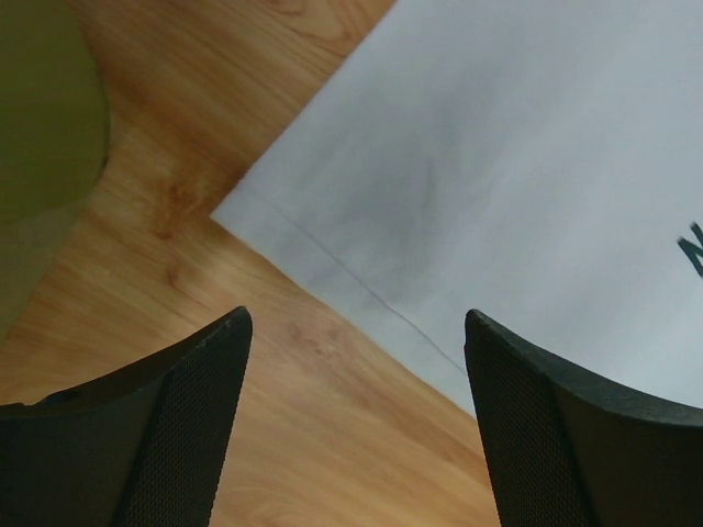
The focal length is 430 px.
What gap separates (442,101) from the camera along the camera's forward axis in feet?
0.61

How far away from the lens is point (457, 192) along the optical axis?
0.20m

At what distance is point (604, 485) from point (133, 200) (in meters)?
0.18

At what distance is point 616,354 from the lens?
23.3 cm

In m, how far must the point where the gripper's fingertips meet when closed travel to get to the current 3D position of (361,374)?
0.07

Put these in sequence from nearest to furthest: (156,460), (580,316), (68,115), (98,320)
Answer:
(156,460) → (68,115) → (98,320) → (580,316)

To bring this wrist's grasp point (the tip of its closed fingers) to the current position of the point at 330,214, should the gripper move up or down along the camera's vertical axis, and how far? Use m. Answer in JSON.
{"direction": "up", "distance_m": 0.044}

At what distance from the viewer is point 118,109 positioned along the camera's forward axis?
16.9 cm

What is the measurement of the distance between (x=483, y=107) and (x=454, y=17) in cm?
3.9

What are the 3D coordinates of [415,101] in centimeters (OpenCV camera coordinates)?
(2.4, -7.1, 18.4)

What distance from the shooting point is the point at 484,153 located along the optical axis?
0.637 ft

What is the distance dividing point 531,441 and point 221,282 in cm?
14.5

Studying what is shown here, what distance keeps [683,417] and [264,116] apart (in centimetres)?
16.7

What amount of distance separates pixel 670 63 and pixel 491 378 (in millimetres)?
181

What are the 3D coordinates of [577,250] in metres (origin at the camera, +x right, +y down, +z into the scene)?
(0.109, -0.008, 0.213)

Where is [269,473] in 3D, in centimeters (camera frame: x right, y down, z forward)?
(-4.7, 10.8, 22.2)

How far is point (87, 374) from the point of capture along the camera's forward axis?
195 millimetres

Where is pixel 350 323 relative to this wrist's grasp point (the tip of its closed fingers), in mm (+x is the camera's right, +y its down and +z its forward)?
(-3, 7, 58)

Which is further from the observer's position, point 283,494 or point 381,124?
point 283,494

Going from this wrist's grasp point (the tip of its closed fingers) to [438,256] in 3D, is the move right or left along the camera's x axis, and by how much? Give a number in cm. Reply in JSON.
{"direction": "right", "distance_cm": 3.9}

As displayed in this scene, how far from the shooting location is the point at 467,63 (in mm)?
183

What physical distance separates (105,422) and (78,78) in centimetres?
15.4

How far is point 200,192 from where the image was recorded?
0.18 meters

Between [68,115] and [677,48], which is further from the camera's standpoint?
[677,48]

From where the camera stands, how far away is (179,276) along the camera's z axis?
0.19 meters

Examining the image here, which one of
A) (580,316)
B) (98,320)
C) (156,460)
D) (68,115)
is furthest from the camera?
(580,316)
